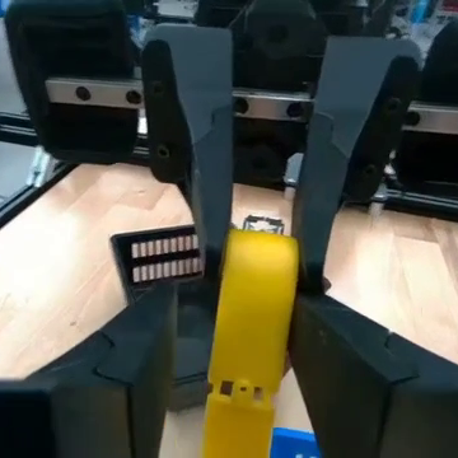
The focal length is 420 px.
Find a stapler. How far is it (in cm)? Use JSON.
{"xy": [251, 312], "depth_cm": 9.6}
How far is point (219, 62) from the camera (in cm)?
12.5
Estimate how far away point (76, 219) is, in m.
0.46
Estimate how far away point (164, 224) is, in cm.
46.2
